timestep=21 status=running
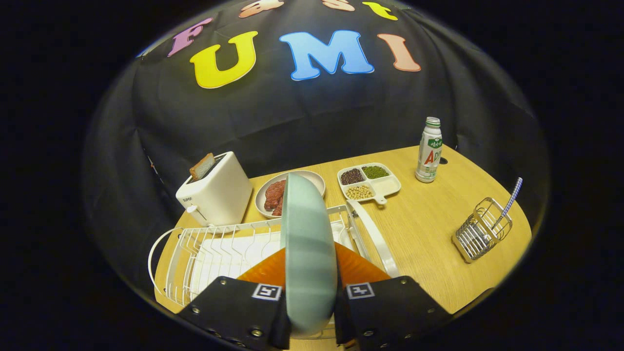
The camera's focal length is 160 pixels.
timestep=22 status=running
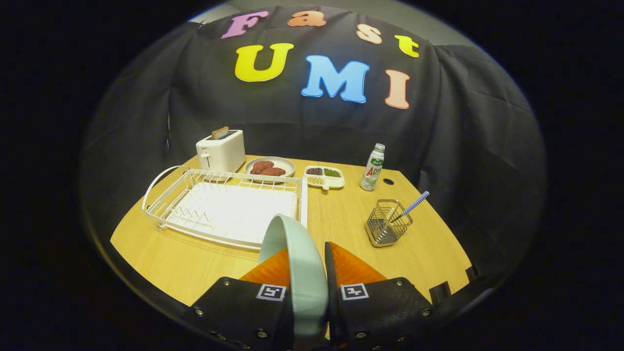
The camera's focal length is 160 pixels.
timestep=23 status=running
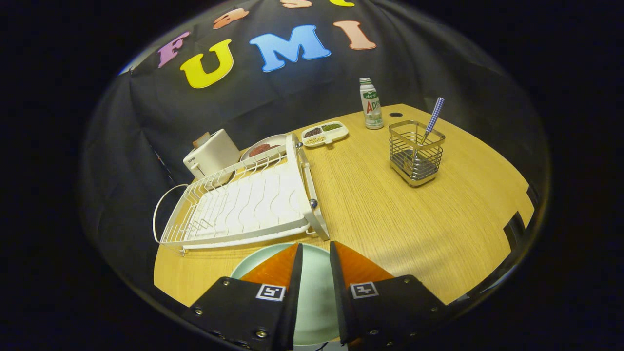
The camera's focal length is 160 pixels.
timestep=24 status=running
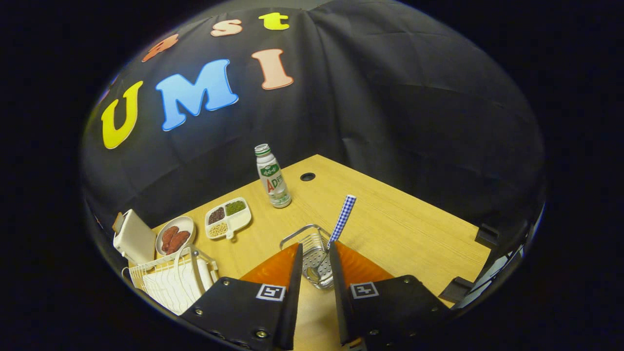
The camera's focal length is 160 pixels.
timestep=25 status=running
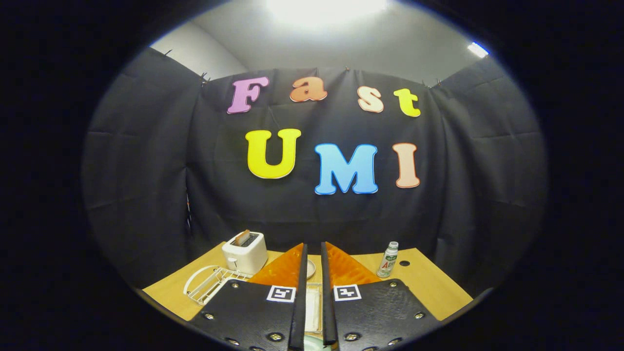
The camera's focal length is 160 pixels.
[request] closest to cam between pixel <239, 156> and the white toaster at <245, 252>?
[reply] the white toaster at <245, 252>
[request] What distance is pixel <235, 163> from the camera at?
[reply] about 862 millimeters
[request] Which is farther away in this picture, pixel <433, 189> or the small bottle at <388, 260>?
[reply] pixel <433, 189>
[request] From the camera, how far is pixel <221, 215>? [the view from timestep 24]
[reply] about 425 millimeters
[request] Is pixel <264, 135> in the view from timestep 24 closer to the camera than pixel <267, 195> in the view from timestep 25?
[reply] yes
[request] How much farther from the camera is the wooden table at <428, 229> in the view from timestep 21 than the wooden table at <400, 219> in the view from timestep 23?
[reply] 34 millimeters
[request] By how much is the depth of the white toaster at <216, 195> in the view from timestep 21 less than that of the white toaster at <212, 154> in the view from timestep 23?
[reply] 125 millimeters
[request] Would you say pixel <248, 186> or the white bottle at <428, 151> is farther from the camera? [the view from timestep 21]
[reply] pixel <248, 186>
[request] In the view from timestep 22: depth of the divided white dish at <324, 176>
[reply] about 621 millimeters
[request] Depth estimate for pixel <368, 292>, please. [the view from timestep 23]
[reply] about 60 millimeters
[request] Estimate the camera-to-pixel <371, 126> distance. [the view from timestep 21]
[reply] about 628 millimeters
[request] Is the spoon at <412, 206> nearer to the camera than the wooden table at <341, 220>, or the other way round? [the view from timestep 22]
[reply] the spoon
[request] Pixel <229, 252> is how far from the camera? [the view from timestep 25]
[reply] about 468 millimeters
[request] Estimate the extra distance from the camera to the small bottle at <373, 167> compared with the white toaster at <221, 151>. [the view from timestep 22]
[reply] about 85 millimeters
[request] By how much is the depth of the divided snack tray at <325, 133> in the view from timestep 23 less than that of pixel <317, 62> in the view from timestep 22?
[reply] 101 millimeters
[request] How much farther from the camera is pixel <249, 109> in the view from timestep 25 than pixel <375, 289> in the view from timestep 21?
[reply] 819 millimeters
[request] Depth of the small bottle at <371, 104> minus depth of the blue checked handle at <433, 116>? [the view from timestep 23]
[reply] about 222 millimeters
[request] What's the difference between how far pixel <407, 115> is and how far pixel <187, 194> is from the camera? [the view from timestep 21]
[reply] about 342 millimeters
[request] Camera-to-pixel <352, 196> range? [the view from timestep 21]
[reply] about 383 millimeters
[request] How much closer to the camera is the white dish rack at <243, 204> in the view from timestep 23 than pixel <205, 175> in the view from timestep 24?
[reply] 214 millimeters
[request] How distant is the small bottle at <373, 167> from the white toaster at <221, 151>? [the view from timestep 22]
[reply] about 534 millimeters
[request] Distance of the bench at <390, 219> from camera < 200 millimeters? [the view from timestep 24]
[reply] no
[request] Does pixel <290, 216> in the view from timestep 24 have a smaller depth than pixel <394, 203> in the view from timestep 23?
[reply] no
